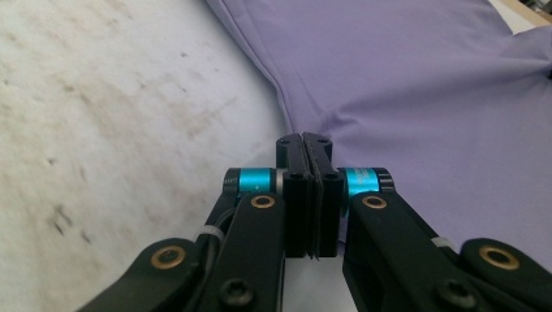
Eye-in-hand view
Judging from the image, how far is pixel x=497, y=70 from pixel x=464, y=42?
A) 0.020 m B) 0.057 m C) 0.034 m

C

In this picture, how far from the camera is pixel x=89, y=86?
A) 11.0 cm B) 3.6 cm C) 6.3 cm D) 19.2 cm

A

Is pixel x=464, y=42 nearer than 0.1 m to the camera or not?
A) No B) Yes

A

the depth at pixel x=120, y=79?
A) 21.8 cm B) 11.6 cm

B

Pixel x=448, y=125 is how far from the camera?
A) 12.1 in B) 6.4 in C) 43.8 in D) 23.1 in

B

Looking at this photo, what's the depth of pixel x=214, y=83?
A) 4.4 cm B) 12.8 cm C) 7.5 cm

B

